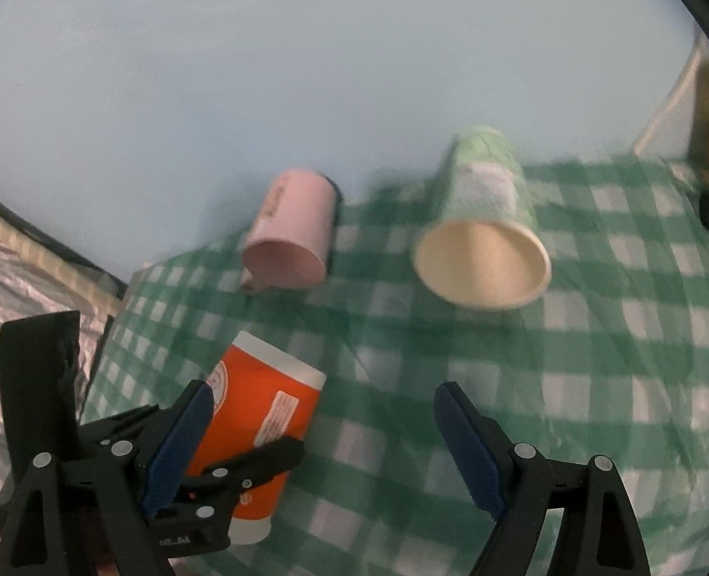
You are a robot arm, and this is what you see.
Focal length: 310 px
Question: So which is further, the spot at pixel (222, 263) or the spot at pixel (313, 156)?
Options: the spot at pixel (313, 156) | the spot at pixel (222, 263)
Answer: the spot at pixel (222, 263)

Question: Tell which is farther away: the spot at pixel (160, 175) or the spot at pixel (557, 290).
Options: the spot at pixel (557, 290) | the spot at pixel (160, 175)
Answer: the spot at pixel (160, 175)

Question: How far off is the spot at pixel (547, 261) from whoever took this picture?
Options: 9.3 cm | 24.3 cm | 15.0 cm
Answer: 15.0 cm

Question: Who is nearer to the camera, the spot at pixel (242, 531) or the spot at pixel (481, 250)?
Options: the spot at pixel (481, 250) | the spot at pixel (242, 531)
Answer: the spot at pixel (242, 531)

